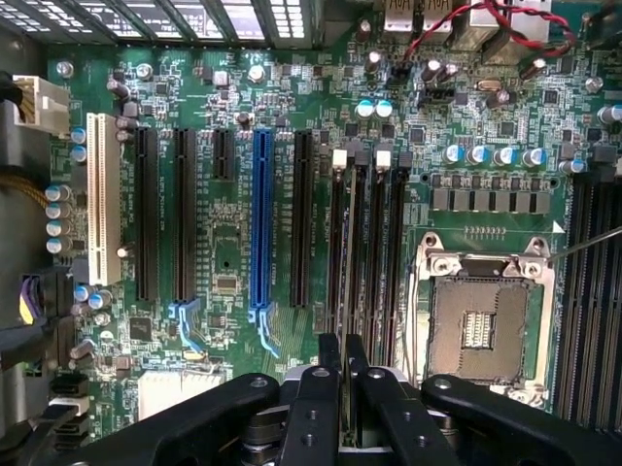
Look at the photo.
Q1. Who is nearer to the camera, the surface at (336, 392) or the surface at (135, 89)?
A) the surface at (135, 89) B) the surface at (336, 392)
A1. B)

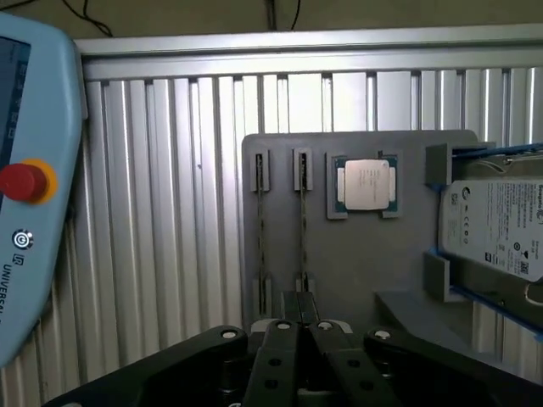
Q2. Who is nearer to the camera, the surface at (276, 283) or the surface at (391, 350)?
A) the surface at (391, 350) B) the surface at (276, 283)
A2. A)

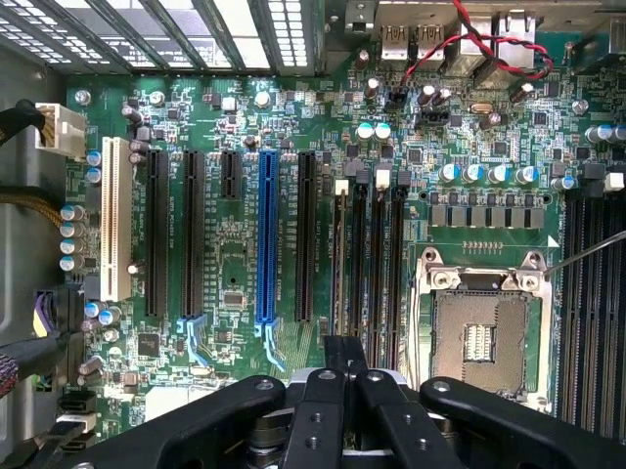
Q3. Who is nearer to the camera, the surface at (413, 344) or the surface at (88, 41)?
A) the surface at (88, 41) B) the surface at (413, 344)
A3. A)

